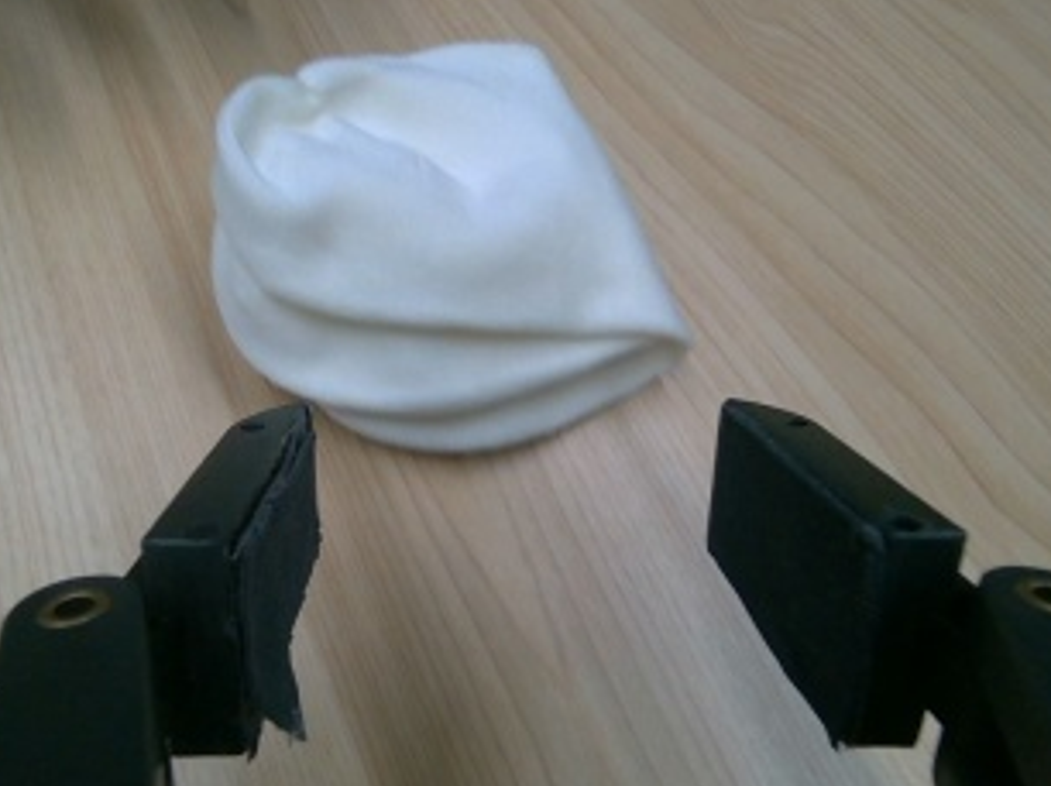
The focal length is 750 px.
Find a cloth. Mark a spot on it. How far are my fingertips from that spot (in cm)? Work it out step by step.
Where the fingertips would meet: pixel (514, 444), depth ≈ 11.2 cm
Cloth: pixel (444, 293), depth ≈ 14.6 cm
Ahead = object depth − fingertip depth = 14.6 − 11.2 = 3.4 cm
Right of the fingertips ≈ -1.1 cm
Down from the fingertips ≈ -2.8 cm
Straight-line distance = √(ahead² + right² + down²) = √(3.4² + (-1.1)² + (-2.8)²) = 4.5 cm
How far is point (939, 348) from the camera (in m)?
0.184
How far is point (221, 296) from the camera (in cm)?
15.7
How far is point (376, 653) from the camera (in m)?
0.135
